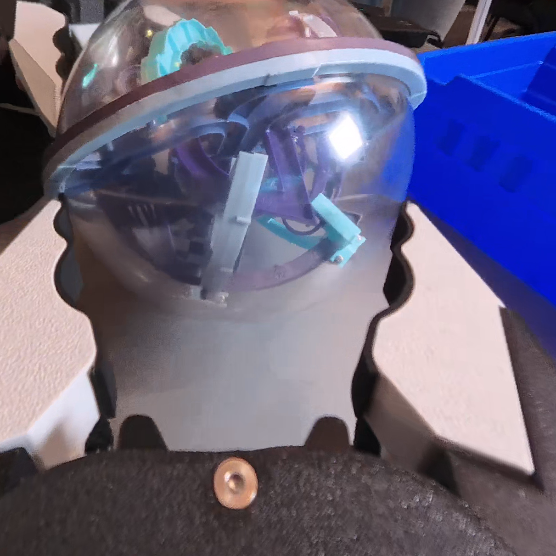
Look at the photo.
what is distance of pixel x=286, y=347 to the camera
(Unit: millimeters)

208 millimeters

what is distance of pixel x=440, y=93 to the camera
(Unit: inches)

9.8 inches

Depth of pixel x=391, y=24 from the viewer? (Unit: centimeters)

56.3 centimeters

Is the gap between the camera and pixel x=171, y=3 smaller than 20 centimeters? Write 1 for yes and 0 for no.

1

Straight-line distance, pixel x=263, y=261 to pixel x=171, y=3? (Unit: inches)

3.4 inches

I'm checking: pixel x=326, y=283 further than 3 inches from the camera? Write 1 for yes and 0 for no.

1

